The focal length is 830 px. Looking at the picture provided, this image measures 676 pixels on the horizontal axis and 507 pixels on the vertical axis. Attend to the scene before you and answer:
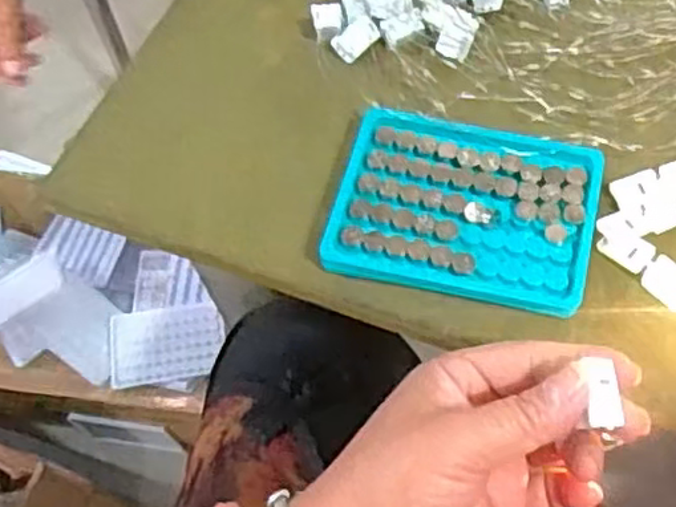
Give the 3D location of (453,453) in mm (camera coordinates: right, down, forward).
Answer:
(43, 73, 304)

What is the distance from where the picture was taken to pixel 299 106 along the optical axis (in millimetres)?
495

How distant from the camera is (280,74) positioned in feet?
1.66

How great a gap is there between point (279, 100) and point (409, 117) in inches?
3.47

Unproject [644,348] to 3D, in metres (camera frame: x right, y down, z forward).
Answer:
(0.153, 0.047, 0.396)

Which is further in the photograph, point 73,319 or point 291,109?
point 73,319

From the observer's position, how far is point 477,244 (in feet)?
1.36

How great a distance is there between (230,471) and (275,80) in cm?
23.8

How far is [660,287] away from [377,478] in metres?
0.19

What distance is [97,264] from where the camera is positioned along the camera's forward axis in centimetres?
114.9

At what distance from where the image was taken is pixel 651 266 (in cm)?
41.2

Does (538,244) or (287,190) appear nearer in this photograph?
(538,244)

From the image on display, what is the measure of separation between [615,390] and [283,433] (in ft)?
0.86

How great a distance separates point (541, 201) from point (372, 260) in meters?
0.09

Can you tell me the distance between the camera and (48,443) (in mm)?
1141

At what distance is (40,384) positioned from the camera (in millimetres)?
1079

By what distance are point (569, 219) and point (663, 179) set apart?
71mm

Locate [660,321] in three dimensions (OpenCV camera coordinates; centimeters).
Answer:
(16.3, 3.5, 40.1)

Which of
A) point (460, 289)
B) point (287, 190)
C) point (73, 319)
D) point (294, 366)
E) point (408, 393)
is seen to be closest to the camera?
point (408, 393)

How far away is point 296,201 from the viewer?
465 mm

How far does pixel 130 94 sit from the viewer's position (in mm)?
515

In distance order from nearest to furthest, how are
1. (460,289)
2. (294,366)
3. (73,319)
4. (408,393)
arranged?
(408,393)
(460,289)
(294,366)
(73,319)
